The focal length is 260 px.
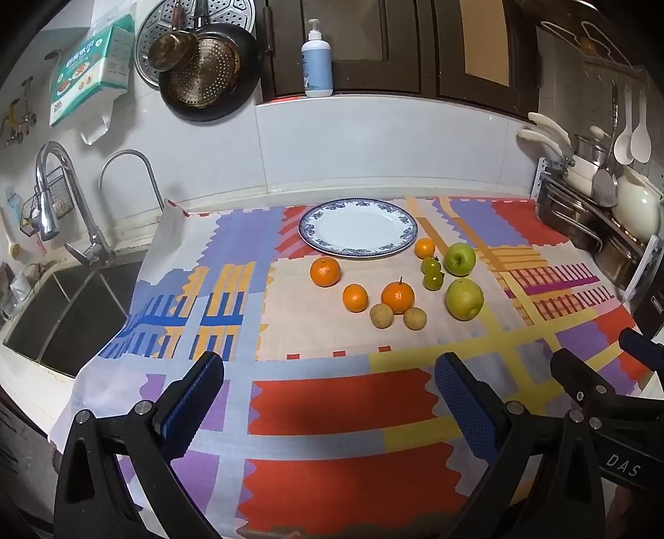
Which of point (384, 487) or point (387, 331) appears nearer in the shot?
point (384, 487)

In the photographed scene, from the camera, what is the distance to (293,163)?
507 mm

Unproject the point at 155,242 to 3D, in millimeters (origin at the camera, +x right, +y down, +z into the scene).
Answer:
(-352, -80, 425)

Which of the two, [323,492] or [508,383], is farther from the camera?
[508,383]

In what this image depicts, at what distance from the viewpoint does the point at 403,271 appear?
1.211ft

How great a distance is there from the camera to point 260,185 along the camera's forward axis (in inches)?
21.05

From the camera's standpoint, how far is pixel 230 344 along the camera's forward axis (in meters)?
0.285

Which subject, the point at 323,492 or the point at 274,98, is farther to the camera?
the point at 274,98

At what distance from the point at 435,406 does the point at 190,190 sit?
637 millimetres

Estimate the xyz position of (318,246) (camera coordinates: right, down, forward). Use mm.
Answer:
(-17, -58, 411)

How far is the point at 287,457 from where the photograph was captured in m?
0.184

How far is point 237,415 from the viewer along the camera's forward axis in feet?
0.708

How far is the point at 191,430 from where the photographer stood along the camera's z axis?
0.068 meters

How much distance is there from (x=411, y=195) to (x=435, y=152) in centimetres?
12.2

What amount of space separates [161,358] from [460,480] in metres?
0.357

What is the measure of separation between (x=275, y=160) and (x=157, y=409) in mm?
536

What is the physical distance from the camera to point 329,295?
339 millimetres
